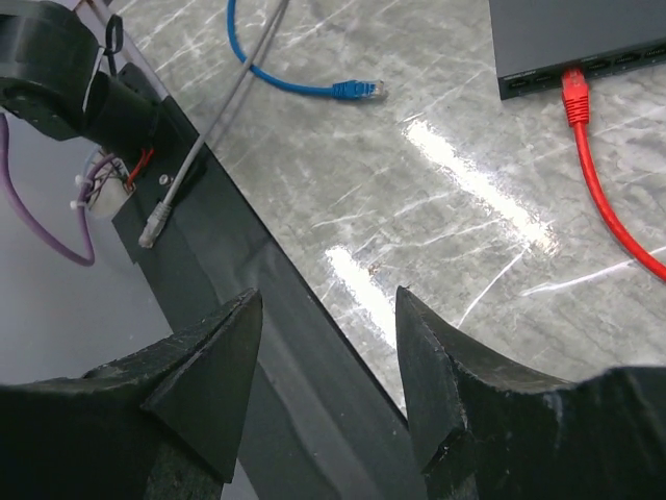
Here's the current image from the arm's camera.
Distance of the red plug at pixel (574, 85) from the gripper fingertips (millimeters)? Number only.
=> 205
